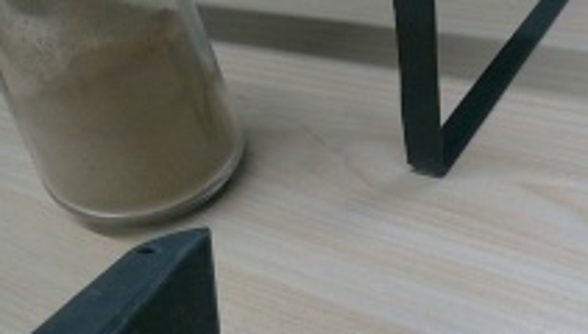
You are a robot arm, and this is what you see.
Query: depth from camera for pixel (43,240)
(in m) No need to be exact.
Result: around 0.17 m
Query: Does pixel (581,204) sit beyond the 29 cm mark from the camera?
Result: no
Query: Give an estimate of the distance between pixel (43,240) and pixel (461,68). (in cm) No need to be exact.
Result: around 14 cm
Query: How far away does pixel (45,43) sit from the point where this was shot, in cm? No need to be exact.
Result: around 14 cm
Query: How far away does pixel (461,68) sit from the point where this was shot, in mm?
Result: around 209 mm
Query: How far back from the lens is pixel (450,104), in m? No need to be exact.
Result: around 0.19 m
